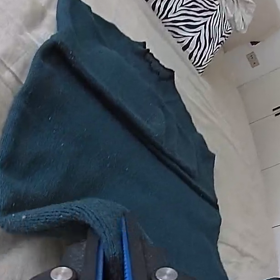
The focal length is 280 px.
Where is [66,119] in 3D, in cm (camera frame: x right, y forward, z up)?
(-7.3, 27.2, 2.0)

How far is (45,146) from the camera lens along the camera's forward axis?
234 mm

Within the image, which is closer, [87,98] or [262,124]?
[87,98]

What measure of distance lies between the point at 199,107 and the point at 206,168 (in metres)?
0.245

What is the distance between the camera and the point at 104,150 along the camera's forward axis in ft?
1.017

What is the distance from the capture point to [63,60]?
29.5 centimetres

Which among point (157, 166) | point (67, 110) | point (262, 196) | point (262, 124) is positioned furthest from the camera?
point (262, 124)

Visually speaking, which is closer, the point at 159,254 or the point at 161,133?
the point at 159,254

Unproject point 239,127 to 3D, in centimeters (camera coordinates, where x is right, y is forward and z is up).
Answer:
(47.6, 127.2, 6.3)

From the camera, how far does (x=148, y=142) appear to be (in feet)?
1.313

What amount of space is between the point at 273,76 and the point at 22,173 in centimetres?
275.2

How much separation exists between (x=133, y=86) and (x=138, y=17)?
0.313m

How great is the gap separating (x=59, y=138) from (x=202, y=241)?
31.4 centimetres

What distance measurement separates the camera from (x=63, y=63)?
294 mm

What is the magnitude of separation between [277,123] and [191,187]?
83.13 inches

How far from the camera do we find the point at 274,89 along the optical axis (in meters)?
2.413

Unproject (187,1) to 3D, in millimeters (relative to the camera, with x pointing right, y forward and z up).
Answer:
(174, 868, 475)

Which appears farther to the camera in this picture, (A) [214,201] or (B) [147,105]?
(A) [214,201]

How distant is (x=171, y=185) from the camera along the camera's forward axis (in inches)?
16.81

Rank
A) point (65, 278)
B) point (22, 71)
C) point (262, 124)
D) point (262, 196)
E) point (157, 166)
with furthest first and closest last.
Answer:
point (262, 124) → point (262, 196) → point (157, 166) → point (22, 71) → point (65, 278)

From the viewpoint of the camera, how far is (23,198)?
0.193 m

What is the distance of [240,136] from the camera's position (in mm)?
1185

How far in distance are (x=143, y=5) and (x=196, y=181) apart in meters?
0.541
